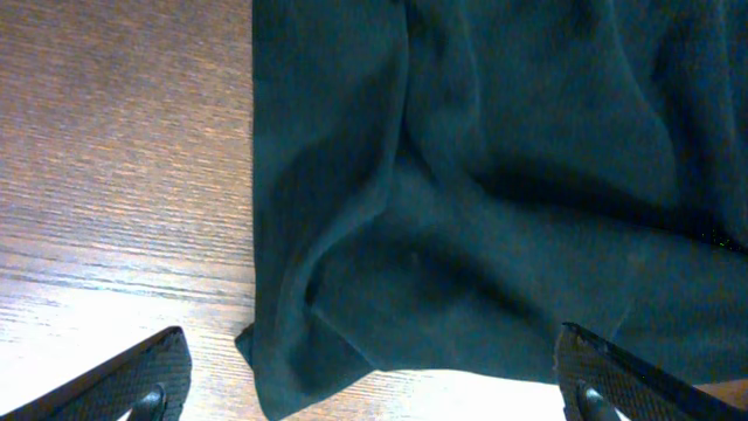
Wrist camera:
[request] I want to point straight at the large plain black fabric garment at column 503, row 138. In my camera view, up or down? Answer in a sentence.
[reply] As shown by the wrist cam, the gripper reaches the large plain black fabric garment in aim by moving up.
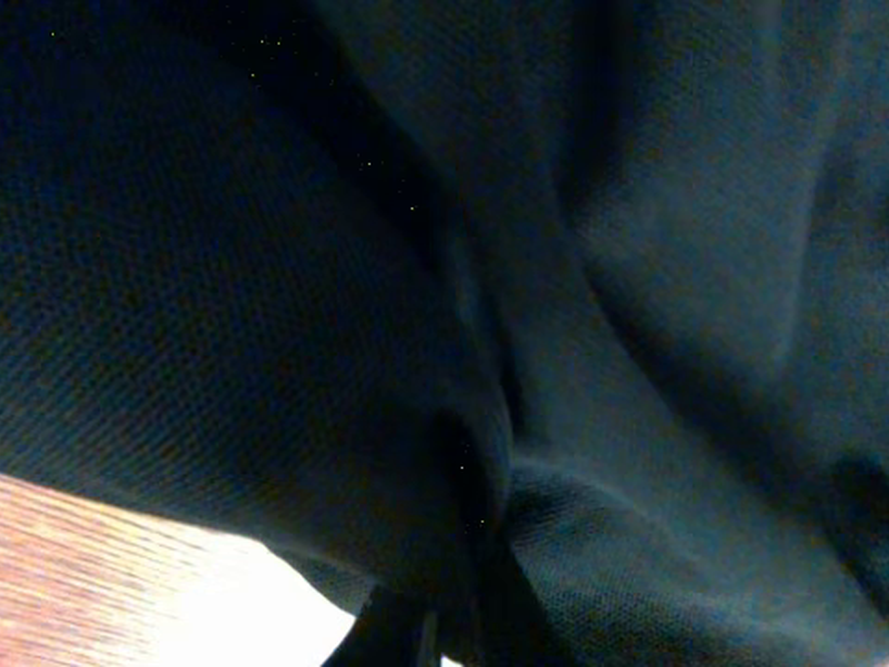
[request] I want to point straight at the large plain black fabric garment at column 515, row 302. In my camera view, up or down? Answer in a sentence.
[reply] As shown by the wrist cam, the gripper reaches the large plain black fabric garment in aim by moving up.
